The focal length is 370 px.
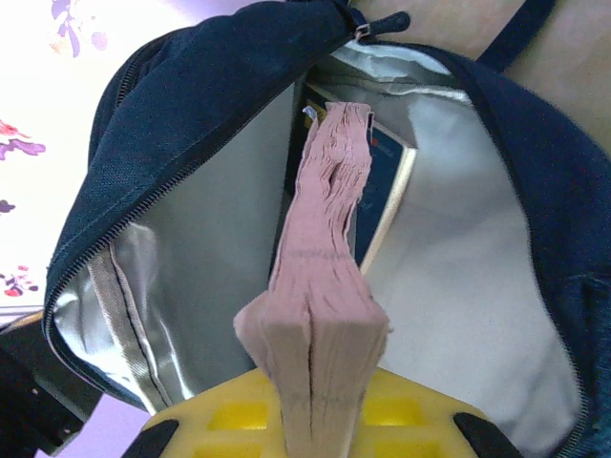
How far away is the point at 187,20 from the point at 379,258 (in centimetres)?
36.5

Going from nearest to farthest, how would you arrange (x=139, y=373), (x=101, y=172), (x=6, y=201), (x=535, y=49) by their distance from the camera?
(x=101, y=172) < (x=139, y=373) < (x=535, y=49) < (x=6, y=201)

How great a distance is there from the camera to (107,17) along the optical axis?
414 mm

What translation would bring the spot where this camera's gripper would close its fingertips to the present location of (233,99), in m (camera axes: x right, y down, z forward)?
(-0.035, -0.095, 0.074)

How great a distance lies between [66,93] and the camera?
0.468m

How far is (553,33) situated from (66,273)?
297mm

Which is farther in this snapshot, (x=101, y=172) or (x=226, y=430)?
(x=101, y=172)

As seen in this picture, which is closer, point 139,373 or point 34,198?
point 139,373

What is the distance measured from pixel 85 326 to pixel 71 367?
25mm

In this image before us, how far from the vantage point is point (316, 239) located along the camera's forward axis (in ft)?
0.248

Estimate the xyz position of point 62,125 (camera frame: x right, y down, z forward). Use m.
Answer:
(-0.334, -0.142, 0.500)

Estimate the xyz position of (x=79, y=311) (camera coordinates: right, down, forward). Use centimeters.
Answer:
(-10.1, 3.6, 16.3)

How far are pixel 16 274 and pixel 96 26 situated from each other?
1.765 feet

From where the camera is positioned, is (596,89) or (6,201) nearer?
(596,89)

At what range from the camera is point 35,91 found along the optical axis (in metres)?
0.456

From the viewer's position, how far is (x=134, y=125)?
15.3 centimetres

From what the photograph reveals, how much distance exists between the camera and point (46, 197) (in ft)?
1.924

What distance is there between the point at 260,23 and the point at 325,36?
0.039 metres

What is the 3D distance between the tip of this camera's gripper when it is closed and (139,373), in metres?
0.116

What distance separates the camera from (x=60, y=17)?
403 millimetres

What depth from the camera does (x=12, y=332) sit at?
6.74 inches

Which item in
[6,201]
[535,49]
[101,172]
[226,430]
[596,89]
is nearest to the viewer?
[226,430]

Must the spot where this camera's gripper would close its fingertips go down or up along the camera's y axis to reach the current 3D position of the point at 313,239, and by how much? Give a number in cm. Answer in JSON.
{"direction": "up", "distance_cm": 3.4}

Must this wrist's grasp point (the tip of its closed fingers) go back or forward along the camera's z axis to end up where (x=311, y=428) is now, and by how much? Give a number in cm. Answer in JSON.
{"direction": "back", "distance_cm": 3.4}

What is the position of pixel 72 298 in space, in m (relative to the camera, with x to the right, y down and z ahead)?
(-0.103, 0.030, 0.161)

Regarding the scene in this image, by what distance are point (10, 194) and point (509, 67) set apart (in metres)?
0.675

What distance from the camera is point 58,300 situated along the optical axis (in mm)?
159
